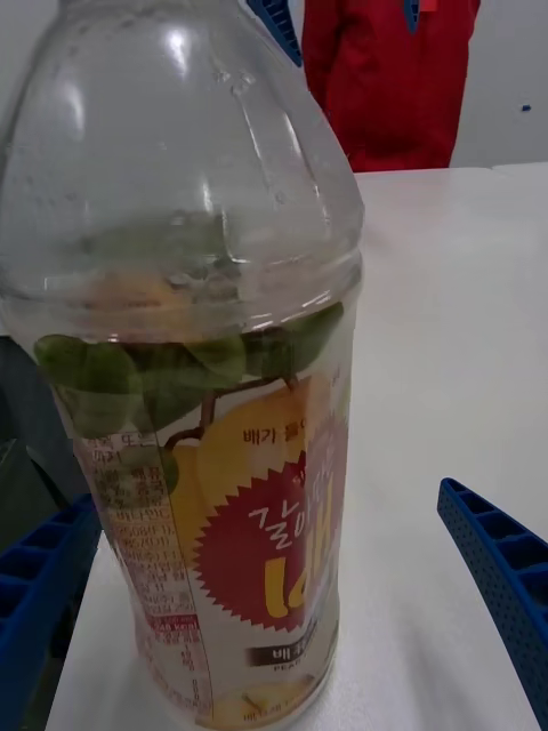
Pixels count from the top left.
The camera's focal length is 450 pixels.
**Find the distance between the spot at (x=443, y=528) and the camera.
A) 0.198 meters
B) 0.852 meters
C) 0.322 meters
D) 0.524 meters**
A

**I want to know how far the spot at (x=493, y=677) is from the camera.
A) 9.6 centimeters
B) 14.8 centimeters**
B

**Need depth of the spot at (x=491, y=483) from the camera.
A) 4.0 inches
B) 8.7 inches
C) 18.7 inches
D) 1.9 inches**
B

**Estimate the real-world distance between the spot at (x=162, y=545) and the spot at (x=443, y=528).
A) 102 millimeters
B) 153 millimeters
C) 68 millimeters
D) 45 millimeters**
B

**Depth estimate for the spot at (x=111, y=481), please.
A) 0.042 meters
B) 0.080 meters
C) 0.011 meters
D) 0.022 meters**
B

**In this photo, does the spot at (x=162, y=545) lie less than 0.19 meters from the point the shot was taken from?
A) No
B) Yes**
B

